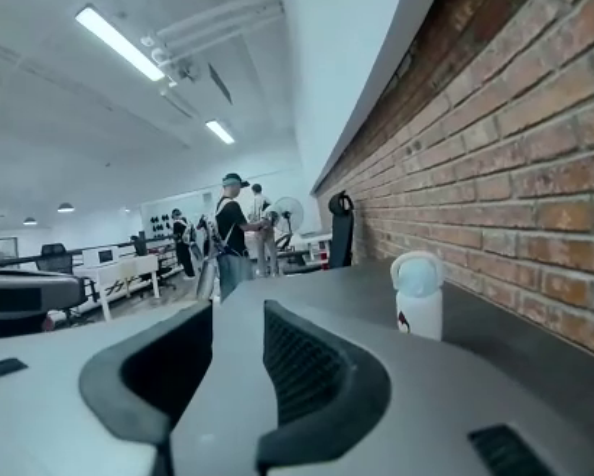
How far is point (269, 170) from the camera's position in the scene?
4.87 m

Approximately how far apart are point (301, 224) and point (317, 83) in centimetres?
392.4

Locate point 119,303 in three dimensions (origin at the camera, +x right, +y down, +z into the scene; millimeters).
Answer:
(-2845, 1240, 2892)

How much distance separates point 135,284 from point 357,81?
4.64 m

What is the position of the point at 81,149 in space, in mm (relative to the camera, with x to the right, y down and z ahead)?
(-4711, -1797, 3065)

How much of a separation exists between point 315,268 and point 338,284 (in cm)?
58.9

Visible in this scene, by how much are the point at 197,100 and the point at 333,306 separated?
9.859 feet

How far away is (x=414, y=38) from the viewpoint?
1.474 feet

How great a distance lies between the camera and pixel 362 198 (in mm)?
1536

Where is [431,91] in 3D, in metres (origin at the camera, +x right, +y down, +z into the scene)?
(0.404, -0.381, 0.513)

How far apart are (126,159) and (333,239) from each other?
5.41m

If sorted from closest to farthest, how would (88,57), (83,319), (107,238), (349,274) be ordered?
1. (349,274)
2. (88,57)
3. (83,319)
4. (107,238)

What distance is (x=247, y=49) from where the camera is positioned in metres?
2.02

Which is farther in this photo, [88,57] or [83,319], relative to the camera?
[83,319]

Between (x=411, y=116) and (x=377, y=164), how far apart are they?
16.88 inches

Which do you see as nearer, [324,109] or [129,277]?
[324,109]

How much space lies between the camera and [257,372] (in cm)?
43.4

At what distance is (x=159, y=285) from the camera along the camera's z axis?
3940 mm

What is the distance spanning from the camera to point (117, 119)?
262.1cm

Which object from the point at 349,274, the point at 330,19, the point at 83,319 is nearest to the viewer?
the point at 330,19

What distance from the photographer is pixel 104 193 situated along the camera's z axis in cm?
397.4

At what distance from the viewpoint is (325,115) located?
4.258 feet

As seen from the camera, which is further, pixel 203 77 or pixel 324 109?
pixel 203 77
